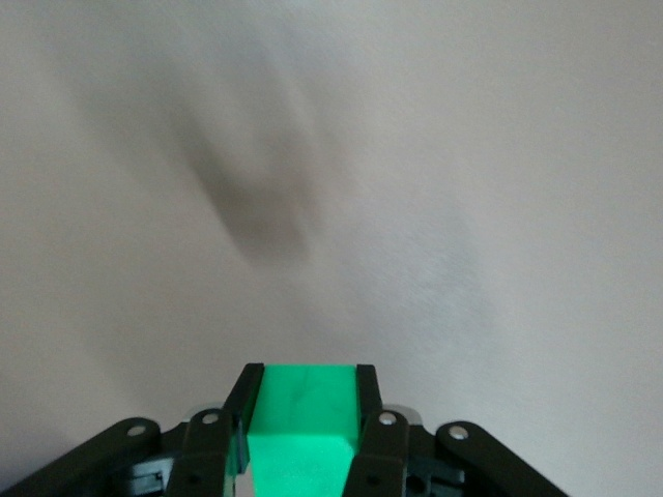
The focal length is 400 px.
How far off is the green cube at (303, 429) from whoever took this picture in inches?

The green cube at (303, 429) is at a depth of 4.9 inches.

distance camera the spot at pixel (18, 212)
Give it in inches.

From the lens, the spot at pixel (18, 212) is about 9.2 inches away.

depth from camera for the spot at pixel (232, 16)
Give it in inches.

The scene depth at the spot at pixel (232, 16) is 7.4 inches.

